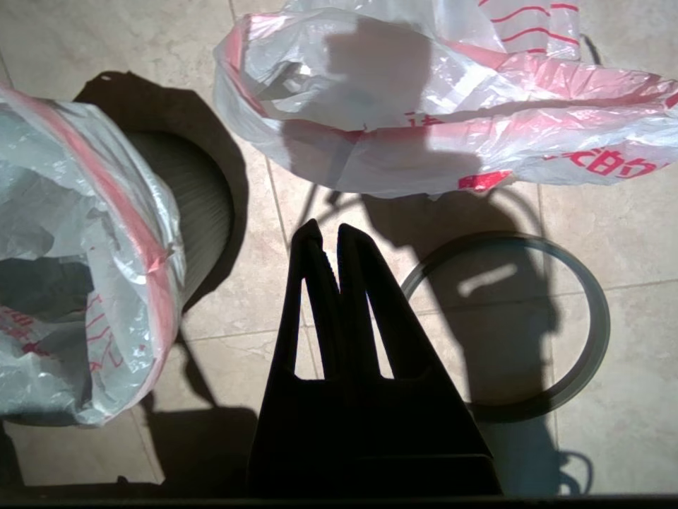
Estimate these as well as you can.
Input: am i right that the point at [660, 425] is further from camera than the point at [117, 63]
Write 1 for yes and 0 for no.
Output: 1
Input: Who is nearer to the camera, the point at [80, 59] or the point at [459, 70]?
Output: point at [459, 70]
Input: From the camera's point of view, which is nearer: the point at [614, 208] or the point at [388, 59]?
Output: point at [388, 59]
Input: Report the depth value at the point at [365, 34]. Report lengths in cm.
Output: 33.5
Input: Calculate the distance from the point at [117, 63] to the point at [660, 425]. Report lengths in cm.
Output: 81.8
